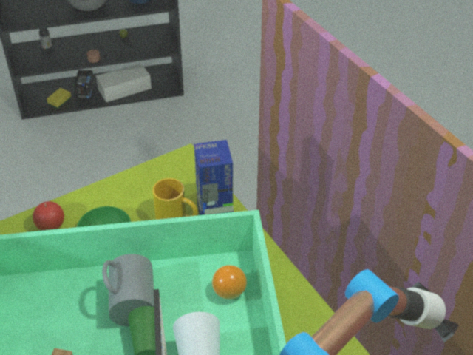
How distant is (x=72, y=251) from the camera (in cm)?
160.5

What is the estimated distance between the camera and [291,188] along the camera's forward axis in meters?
2.02

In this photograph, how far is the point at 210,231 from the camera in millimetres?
1617

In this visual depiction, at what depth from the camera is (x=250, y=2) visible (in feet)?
13.40

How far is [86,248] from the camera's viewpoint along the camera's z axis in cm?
160.2

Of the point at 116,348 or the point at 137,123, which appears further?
the point at 137,123

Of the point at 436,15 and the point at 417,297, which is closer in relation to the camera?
the point at 417,297

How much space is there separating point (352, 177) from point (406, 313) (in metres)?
0.55

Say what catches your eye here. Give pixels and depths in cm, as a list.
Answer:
- cup (143, 330): 146.0 cm
- mug (172, 205): 167.5 cm

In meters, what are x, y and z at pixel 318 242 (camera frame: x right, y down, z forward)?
(0.216, 0.172, 2.000)

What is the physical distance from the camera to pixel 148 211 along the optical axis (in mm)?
1764

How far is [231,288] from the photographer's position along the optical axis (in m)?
1.54

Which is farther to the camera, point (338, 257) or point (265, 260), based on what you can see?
point (338, 257)

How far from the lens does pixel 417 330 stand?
1725 millimetres

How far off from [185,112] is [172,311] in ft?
6.44

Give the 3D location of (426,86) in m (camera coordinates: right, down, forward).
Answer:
(0.893, -0.425, 3.573)

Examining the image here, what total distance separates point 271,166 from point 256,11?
2.12 meters

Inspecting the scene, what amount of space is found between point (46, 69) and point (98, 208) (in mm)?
1713
